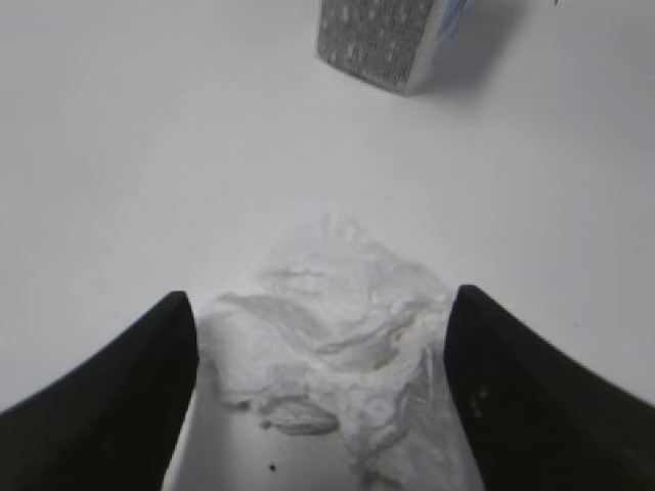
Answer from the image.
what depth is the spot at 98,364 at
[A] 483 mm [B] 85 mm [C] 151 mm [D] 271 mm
B
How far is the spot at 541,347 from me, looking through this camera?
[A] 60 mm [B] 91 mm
B
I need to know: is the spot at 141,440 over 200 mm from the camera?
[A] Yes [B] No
B
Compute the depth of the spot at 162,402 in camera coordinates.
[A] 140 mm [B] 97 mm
B
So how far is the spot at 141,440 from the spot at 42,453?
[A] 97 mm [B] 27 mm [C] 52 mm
B
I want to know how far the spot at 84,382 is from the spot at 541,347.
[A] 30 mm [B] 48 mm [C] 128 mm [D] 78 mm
D
